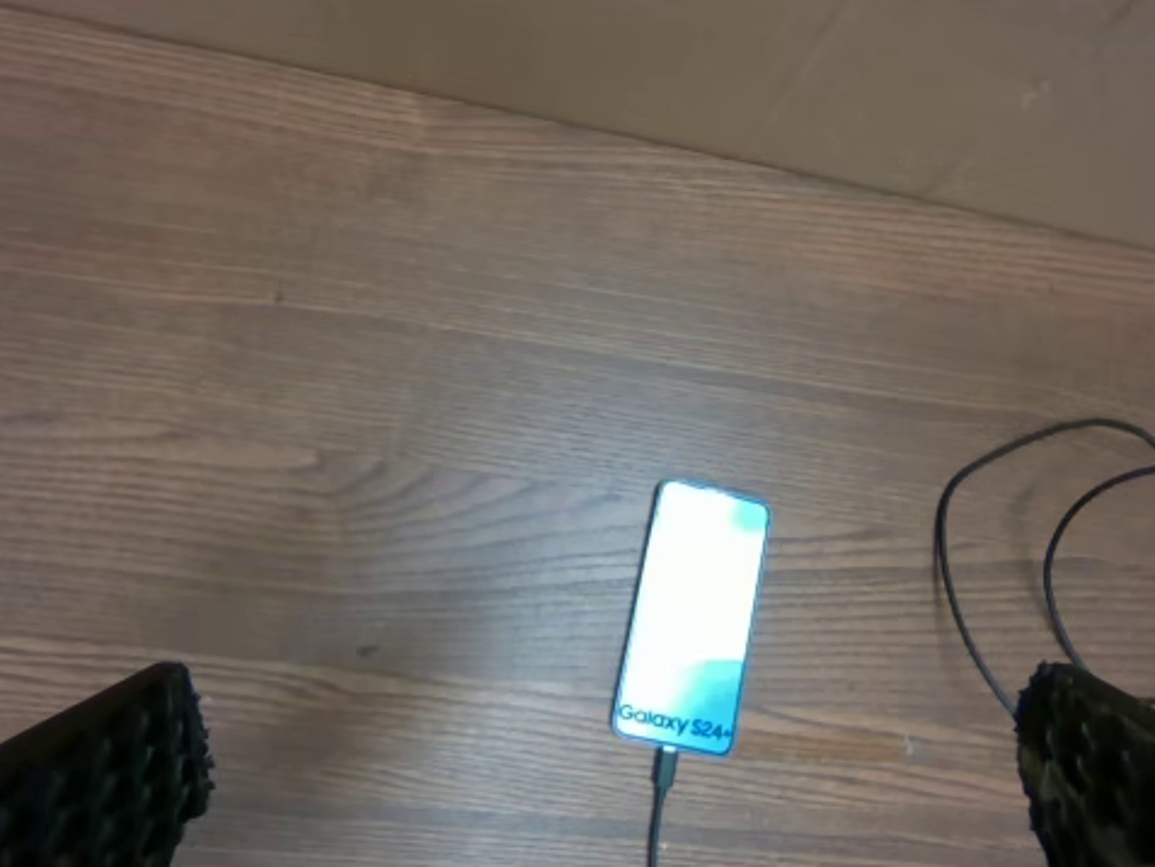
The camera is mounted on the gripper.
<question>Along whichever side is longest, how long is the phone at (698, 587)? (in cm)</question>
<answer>15.8 centimetres</answer>
